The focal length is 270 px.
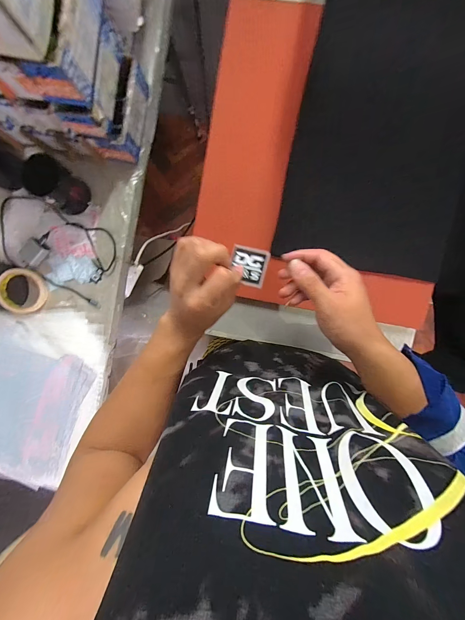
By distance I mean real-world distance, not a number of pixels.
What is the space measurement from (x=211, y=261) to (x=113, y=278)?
0.42 m

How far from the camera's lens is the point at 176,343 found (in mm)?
330

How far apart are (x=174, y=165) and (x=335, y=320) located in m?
1.41

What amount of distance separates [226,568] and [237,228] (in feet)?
1.39

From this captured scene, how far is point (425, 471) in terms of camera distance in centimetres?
19.0

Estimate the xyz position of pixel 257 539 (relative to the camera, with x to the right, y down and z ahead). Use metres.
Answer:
(0.014, 0.131, 0.148)

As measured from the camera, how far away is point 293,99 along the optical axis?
43.5 cm

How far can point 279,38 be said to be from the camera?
42.9 cm

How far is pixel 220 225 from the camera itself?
1.497ft

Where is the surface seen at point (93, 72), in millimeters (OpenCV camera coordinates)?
(-210, -357, 410)

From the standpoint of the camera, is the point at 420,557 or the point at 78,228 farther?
the point at 78,228

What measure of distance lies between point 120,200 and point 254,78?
1.142 feet

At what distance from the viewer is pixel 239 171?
45.1 cm

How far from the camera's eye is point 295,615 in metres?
0.12

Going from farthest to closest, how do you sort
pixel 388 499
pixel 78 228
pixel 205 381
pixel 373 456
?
pixel 78 228
pixel 205 381
pixel 373 456
pixel 388 499

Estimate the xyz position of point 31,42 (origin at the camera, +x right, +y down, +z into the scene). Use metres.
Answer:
(-0.231, -0.306, 0.313)

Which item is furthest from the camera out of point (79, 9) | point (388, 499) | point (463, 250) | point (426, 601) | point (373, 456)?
point (463, 250)

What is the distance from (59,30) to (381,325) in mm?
627

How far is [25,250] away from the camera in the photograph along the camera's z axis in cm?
59.3

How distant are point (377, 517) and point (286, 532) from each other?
0.192ft

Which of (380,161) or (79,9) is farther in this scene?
(380,161)

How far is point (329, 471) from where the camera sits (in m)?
0.20

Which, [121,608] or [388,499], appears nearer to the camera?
[121,608]
